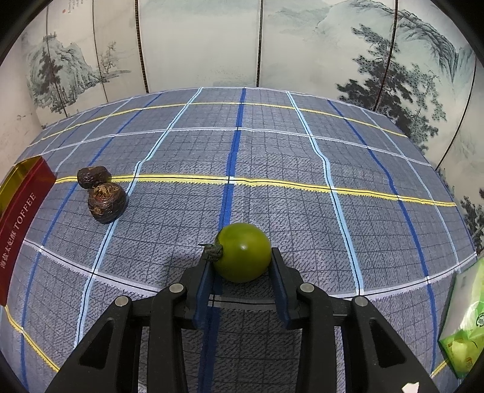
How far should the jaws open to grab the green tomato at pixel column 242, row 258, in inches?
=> In reality, the green tomato at pixel column 242, row 258 is 1.3in wide.
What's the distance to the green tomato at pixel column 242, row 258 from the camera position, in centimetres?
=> The camera sees the green tomato at pixel column 242, row 258 at a depth of 9.7cm.
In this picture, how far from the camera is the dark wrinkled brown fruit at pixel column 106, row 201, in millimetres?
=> Relative to the camera, the dark wrinkled brown fruit at pixel column 106, row 201 sits at a depth of 131mm.
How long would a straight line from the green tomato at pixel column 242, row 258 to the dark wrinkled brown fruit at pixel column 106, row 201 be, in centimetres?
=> Going straight from the green tomato at pixel column 242, row 258 to the dark wrinkled brown fruit at pixel column 106, row 201 covers 12.6cm.
